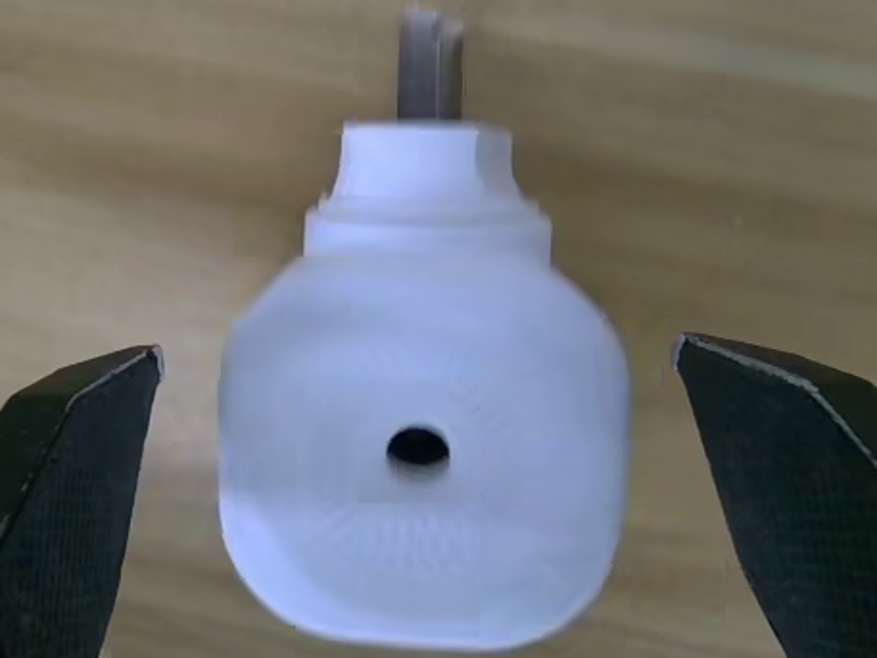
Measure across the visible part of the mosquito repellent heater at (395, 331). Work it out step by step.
True size ≈ 4.9 cm
Opposite edges: (233, 331), (613, 331)
Size in the image = 613 − 233 = 380 px
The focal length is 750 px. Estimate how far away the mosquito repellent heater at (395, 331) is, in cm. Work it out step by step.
Depth = focal length × true size / size in the image = 750 × 4.9 / 380 = 9.7 cm
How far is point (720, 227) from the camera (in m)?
0.128
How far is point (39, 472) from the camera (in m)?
0.067
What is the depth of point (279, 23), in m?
0.126
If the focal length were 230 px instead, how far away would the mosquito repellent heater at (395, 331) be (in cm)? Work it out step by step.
Depth = focal length × true size / size in the image = 230 × 4.9 / 380 = 3.0 cm
